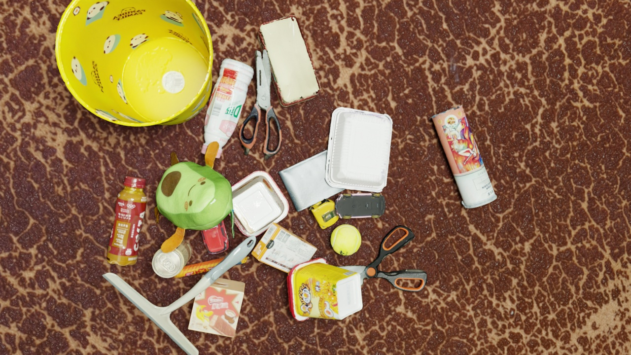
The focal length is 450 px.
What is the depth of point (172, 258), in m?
0.861
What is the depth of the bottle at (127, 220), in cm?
90.6
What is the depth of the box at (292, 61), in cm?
92.5
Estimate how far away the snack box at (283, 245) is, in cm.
91.2
